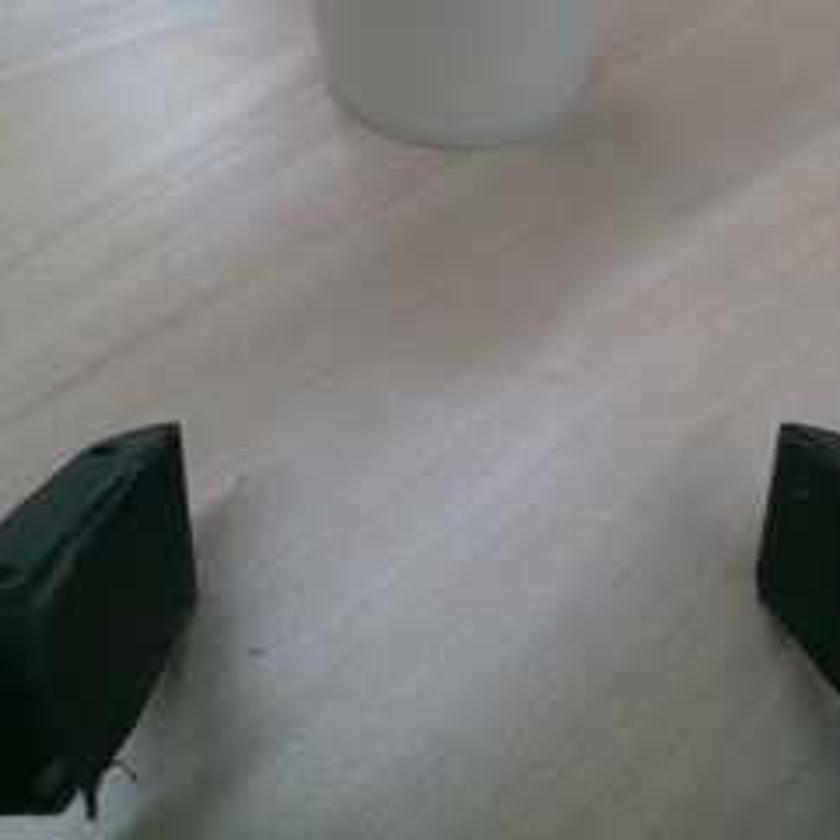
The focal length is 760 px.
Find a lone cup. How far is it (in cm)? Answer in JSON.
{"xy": [456, 68], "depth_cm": 13.3}
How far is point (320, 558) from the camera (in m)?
0.11
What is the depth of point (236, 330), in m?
0.13
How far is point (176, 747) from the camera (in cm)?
9.5
